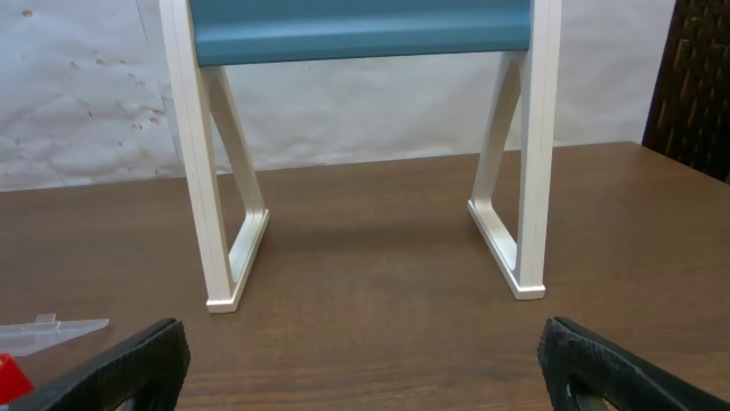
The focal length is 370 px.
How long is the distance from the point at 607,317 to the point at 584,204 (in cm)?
19.6

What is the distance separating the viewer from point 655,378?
2.58 inches

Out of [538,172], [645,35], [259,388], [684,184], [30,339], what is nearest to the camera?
[259,388]

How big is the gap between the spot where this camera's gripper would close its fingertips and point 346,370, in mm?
204

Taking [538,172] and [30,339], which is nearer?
[538,172]

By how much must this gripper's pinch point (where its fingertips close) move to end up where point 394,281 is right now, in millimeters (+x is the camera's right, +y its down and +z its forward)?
(30, 42, 266)

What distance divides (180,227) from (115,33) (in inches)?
11.37

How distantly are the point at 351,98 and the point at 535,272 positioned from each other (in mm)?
380

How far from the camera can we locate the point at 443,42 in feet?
0.936

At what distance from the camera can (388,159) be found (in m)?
0.628

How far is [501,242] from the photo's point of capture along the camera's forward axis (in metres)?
0.384

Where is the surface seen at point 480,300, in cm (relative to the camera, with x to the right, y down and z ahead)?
(10.6, 8.5, 33.6)

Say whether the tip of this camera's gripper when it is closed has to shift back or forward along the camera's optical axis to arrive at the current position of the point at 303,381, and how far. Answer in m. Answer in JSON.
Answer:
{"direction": "forward", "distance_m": 0.175}

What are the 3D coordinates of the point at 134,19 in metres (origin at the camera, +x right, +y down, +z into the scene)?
(-0.313, -0.255, 0.505)

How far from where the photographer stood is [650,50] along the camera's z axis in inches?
22.78

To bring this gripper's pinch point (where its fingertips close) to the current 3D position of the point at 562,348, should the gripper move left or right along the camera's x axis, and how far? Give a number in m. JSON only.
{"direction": "right", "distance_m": 0.047}

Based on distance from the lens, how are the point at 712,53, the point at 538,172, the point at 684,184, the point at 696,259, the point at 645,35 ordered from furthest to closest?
1. the point at 712,53
2. the point at 645,35
3. the point at 684,184
4. the point at 696,259
5. the point at 538,172

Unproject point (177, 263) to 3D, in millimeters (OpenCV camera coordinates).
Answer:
(-205, 62, 410)

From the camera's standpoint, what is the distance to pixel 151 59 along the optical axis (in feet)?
1.732

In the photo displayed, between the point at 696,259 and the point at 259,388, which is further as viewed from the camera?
the point at 696,259

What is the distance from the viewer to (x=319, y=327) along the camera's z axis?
0.319m

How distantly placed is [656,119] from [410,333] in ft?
2.066

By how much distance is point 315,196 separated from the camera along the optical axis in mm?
524

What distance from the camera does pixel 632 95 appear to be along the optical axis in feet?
1.994

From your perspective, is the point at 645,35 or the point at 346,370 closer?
the point at 346,370

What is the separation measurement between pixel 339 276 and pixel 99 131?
460 millimetres

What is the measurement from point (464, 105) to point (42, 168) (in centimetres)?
67.3
